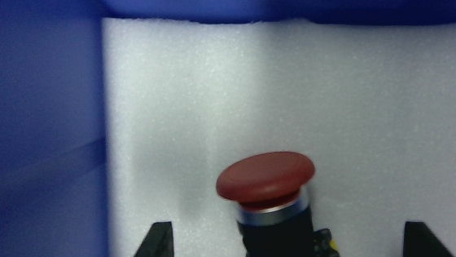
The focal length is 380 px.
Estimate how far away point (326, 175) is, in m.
0.177
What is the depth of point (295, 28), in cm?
17.5
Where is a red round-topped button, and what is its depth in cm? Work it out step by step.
Pixel: (269, 179)
Edges: (216, 190), (314, 170)
Size in pixels = √((314 − 216)² + (190 − 170)²) = 100 px
Actual size ≈ 4.0 cm
Depth = focal length × actual size / size in pixels = 380 × 4.0 / 100 = 15.2 cm
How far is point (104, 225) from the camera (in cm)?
17.8
